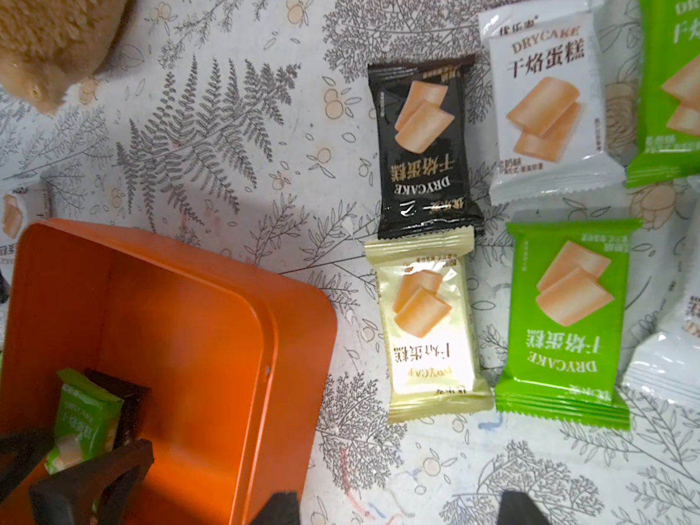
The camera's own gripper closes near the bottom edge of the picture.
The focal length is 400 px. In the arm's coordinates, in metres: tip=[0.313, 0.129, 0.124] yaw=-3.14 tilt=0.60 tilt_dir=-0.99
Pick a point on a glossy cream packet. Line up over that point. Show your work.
Glossy cream packet: at (425, 309)
Going straight down, the gripper lands at: (472, 412)
Gap right in the image ≈ -0.022 m
Gap up in the image ≈ 0.043 m
Image right, in the arm's axes = (cos(yaw), sin(yaw)) = (cos(-3.14), sin(-3.14)) = (-1.000, -0.002)
Image up, in the arm's axes = (-sin(yaw), cos(yaw)) = (0.002, -1.000)
Move = gap right · image right + gap up · image up = -0.022 · (-1.000, -0.002) + 0.043 · (0.002, -1.000) = (0.022, -0.043) m
New position = tip + move = (0.313, 0.129) + (0.022, -0.043) = (0.335, 0.086) m
Length of the move = √(0.022² + (-0.043)²) = 0.048 m
Lined up to begin with (within 0.02 m)? 0.048 ≥ 0.02, so no
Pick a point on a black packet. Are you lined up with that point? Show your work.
Black packet: at (425, 180)
Going straight down, the gripper lands at: (472, 412)
Gap right in the image ≈ -0.022 m
Gap up in the image ≈ 0.100 m
Image right, in the arm's axes = (cos(yaw), sin(yaw)) = (cos(-3.14), sin(-3.14)) = (-1.000, -0.002)
Image up, in the arm's axes = (-sin(yaw), cos(yaw)) = (0.002, -1.000)
Move = gap right · image right + gap up · image up = -0.022 · (-1.000, -0.002) + 0.100 · (0.002, -1.000) = (0.022, -0.100) m
New position = tip + move = (0.313, 0.129) + (0.022, -0.100) = (0.335, 0.029) m
Length of the move = √(0.022² + (-0.100)²) = 0.102 m
Lined up (within 0.02 m)? 0.102 ≥ 0.02, so no
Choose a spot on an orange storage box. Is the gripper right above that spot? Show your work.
Orange storage box: at (127, 304)
Going straight down, the gripper lands at: (472, 412)
Gap right in the image ≈ -0.243 m
Gap up in the image ≈ 0.042 m
Image right, in the arm's axes = (cos(yaw), sin(yaw)) = (cos(-3.14), sin(-3.14)) = (-1.000, -0.002)
Image up, in the arm's axes = (-sin(yaw), cos(yaw)) = (0.002, -1.000)
Move = gap right · image right + gap up · image up = -0.243 · (-1.000, -0.002) + 0.042 · (0.002, -1.000) = (0.243, -0.042) m
New position = tip + move = (0.313, 0.129) + (0.243, -0.042) = (0.556, 0.087) m
Length of the move = √(0.243² + (-0.042)²) = 0.247 m
Lined up (within 0.02 m)? 0.247 ≥ 0.02, so no
